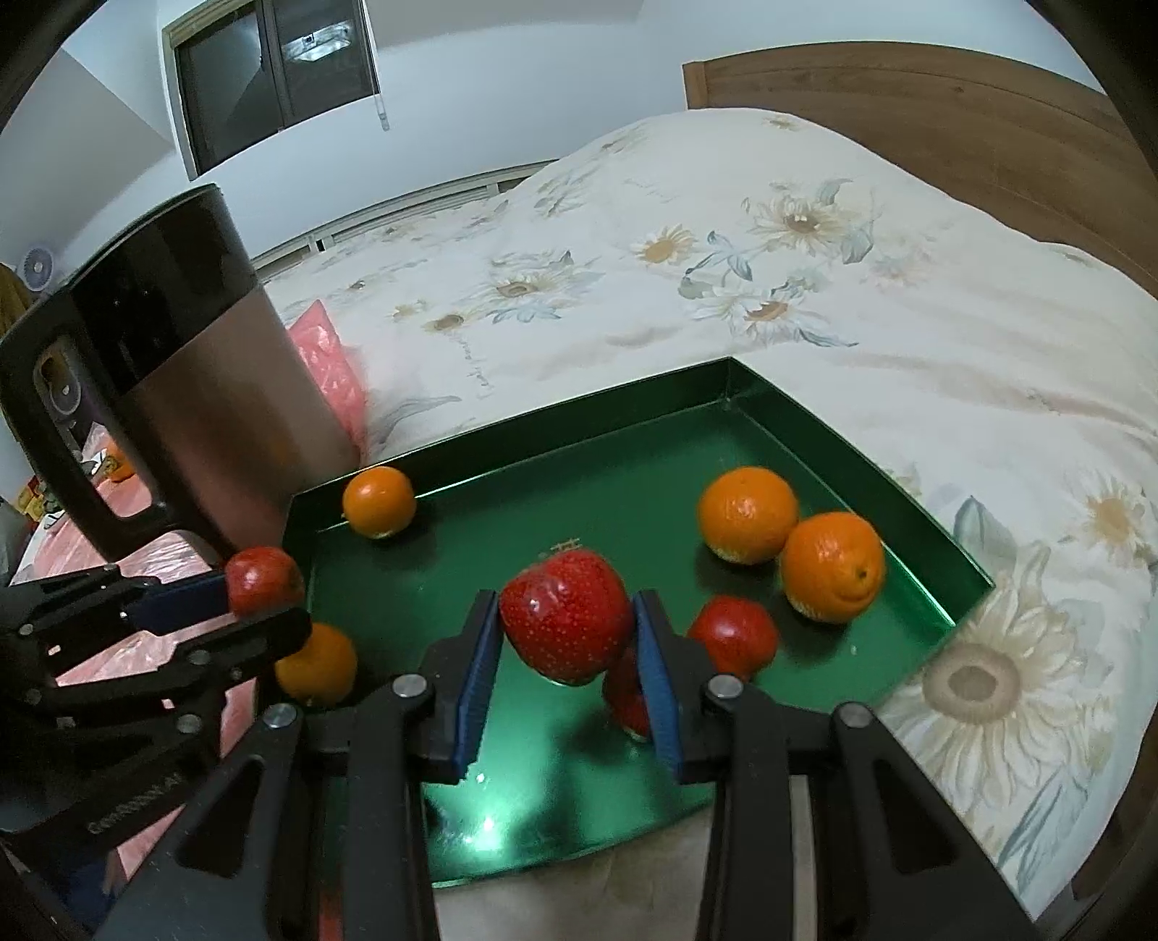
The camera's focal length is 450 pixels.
nearest to cam (the green tray|the big strawberry at pixel (564, 609)) - The big strawberry.
the big strawberry at pixel (564, 609) aperture needed - 3 centimetres.
dist the big strawberry at pixel (564, 609) to the green tray at pixel (613, 468) - 16 centimetres.
